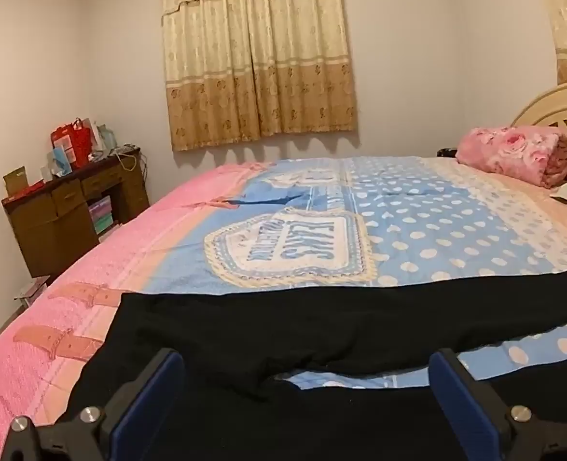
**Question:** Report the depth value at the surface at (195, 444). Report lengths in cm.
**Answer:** 20.7 centimetres.

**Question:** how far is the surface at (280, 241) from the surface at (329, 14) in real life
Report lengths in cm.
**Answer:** It comes to 213.0 centimetres.

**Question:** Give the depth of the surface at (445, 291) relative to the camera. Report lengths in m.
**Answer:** Estimated at 0.371 metres.

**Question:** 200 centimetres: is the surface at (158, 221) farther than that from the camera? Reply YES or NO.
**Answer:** NO

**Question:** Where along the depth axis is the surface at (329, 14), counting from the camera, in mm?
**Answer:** The surface at (329, 14) sits about 1819 millimetres away.

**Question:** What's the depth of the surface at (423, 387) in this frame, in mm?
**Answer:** It's about 230 millimetres away.

